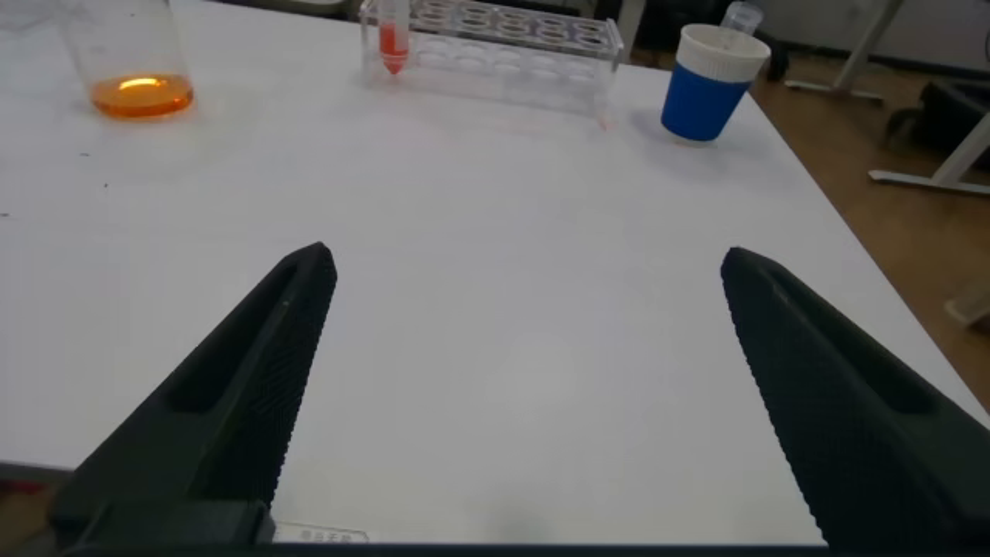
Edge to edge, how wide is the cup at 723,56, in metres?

roughly 0.064 m

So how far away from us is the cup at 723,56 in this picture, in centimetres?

roughly 41.7 cm

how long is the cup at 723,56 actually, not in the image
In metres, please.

roughly 0.102 m

